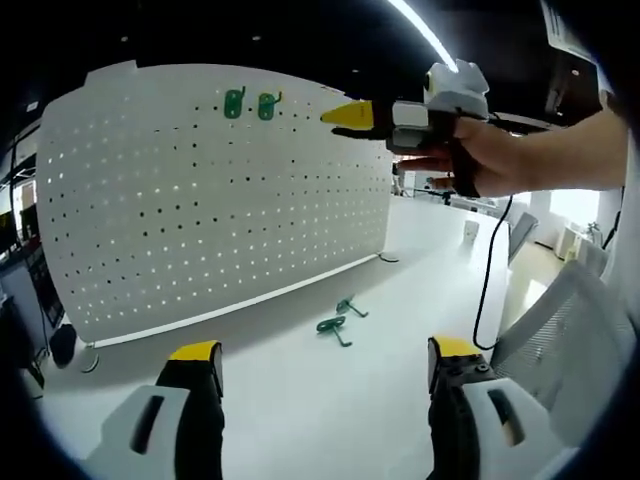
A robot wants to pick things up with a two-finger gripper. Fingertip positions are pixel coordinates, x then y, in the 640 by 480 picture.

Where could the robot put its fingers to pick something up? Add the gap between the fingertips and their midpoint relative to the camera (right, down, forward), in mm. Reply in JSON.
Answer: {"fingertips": [[323, 307], [364, 303]], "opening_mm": 71, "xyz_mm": [36, 102, 345]}

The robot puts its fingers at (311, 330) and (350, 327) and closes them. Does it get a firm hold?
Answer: Yes

